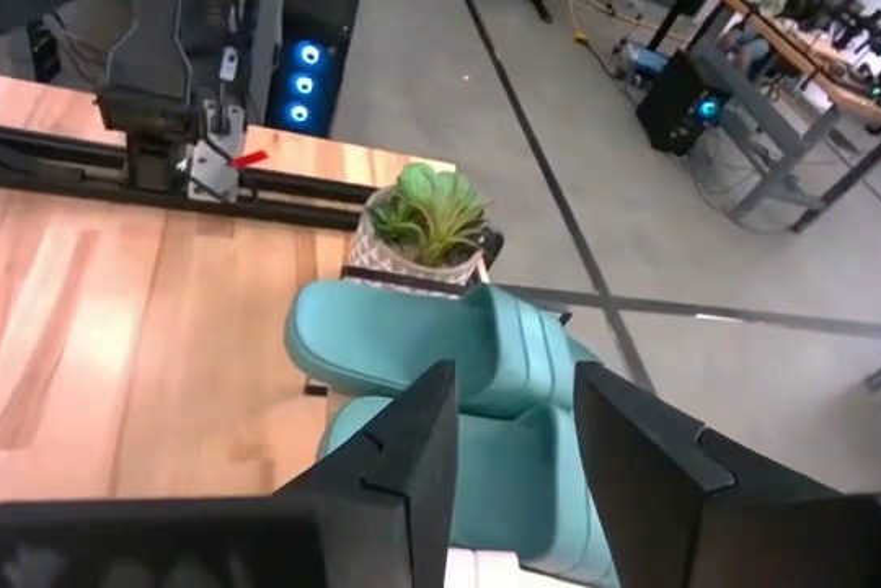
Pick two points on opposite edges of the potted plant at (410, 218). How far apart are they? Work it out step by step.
Real size ≈ 12.0 cm
Edges: (365, 209), (482, 234)
Size in the image = √((482 − 365)² + (234 − 209)²) = 120 px
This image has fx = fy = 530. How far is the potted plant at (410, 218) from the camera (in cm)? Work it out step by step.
Distance from the camera = focal length × real size ÷ size in the image = 530 × 12.0 ÷ 120 = 53.0 cm
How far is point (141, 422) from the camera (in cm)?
44.5
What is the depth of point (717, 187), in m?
3.260
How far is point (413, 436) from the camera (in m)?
0.071
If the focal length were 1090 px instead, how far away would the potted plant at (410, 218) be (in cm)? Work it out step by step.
Distance from the camera = focal length × real size ÷ size in the image = 1090 × 12.0 ÷ 120 = 109.0 cm
